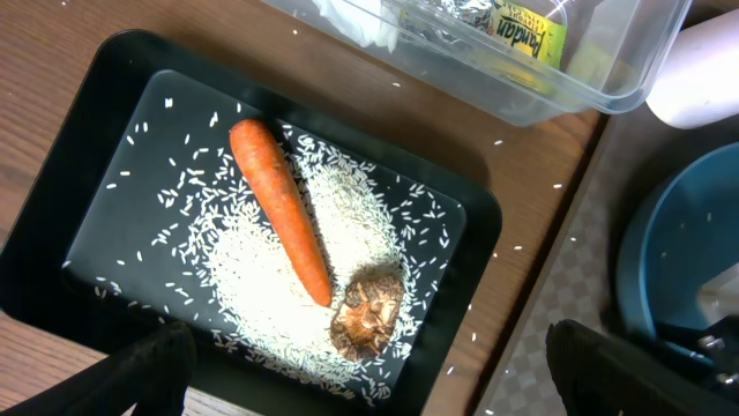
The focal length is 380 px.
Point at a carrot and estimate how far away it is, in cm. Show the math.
Position in the image: (258, 155)
Endpoints: (240, 121), (331, 302)
Apparent span = sqrt((331 - 240)^2 + (302 - 121)^2) = 203 px
True span: about 13.4 cm
Depth = focal length * true span / apparent span = 380 * 13.4 / 203 = 25.1 cm
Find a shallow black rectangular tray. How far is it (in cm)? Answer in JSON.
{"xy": [42, 301], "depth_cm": 24.3}
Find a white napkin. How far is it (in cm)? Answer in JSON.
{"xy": [375, 29], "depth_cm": 22.9}
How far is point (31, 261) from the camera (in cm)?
23.8
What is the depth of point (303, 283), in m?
0.257
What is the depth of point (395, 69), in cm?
27.9
